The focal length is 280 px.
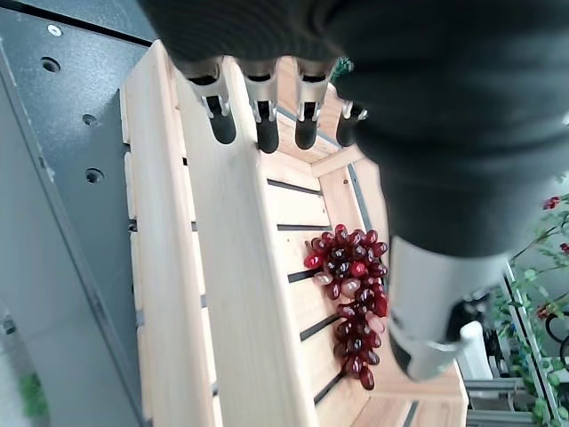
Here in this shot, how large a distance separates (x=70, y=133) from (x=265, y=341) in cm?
22.6

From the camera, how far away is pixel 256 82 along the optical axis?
120 mm

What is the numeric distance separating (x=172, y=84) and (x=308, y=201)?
28.8 cm

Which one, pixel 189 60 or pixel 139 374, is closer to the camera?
pixel 189 60

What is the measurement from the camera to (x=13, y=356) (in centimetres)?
17.0

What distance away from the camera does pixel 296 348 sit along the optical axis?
0.138 meters

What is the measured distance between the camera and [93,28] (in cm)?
26.3

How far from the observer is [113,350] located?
0.208 metres

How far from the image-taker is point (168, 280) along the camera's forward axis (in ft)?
0.666

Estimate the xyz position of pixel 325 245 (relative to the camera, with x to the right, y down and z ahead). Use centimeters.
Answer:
(5.3, 2.5, 42.7)

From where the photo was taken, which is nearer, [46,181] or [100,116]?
[46,181]

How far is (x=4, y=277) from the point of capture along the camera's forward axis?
175 millimetres

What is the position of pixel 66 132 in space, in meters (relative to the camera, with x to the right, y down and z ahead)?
(-0.179, -0.076, 0.221)

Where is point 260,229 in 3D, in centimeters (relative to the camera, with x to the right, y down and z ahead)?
(-1.7, 0.0, 15.4)

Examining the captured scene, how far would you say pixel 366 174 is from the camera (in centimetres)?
49.6

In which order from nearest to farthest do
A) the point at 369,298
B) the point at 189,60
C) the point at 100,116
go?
the point at 189,60, the point at 100,116, the point at 369,298

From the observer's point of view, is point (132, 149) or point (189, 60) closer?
point (189, 60)

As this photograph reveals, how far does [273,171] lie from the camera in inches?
16.64

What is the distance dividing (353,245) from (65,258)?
0.336 m

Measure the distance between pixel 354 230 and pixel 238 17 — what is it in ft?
1.328

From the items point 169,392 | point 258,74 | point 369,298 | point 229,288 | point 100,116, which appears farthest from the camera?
point 369,298

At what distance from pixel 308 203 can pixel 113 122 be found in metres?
0.300

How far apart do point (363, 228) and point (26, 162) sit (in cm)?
42.4
